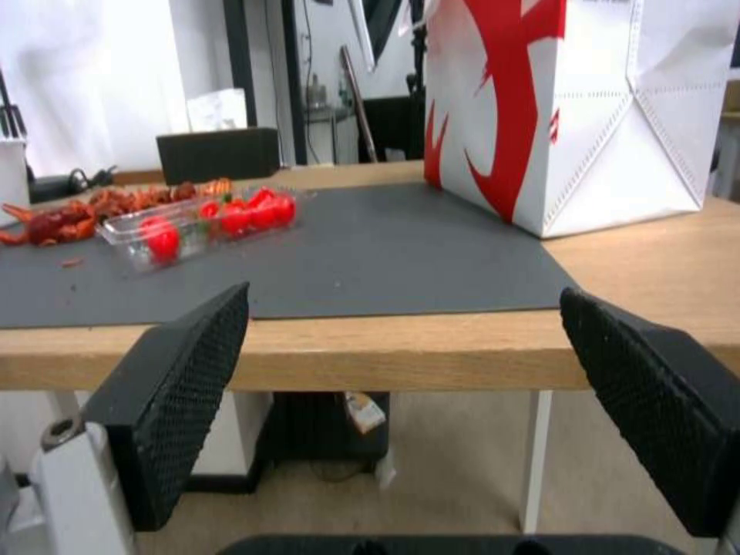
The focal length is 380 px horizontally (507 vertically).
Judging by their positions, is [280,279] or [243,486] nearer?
[280,279]

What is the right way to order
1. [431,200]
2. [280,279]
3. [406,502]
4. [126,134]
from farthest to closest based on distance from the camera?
1. [406,502]
2. [126,134]
3. [431,200]
4. [280,279]

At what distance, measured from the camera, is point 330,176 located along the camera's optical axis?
30.32 inches

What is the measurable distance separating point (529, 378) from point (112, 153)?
1.041m

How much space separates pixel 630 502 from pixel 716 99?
1058 millimetres

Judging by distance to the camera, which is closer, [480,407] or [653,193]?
[653,193]

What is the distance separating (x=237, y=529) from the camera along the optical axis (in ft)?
3.642

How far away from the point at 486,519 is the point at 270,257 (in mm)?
1031

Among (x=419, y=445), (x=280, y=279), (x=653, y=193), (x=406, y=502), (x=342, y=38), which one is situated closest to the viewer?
(x=280, y=279)

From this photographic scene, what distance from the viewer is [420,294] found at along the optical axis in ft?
0.915

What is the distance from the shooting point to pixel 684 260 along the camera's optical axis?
29.6 centimetres

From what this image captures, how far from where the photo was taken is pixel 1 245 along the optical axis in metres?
0.484

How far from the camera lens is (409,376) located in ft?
0.747

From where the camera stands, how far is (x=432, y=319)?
25.0 centimetres

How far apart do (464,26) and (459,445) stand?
115.3cm

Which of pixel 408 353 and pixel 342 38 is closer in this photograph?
pixel 408 353

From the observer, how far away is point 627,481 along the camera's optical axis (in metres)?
1.165

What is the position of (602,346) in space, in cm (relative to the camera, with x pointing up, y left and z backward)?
(-1.4, -6.3, -10.2)

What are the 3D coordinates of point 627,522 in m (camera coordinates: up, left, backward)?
(-0.522, -0.727, -1.055)

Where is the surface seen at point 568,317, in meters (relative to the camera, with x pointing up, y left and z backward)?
(-0.009, -0.063, -0.120)

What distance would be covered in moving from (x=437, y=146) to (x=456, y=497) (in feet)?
3.074

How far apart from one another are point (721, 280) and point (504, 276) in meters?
0.146

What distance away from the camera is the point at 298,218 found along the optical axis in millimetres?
494
